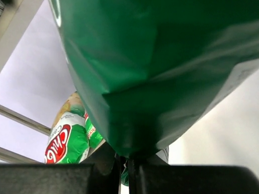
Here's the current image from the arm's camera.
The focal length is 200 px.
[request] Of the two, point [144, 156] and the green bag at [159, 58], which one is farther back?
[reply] Point [144, 156].
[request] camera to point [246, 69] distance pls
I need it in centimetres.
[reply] ~6.0 centimetres.
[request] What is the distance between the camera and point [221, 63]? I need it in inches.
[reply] ~2.1 inches.
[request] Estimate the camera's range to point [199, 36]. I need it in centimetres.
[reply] ~4.6 centimetres.
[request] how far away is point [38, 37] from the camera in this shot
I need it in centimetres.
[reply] ~65.6 centimetres.
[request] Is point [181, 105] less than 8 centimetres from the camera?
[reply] Yes.
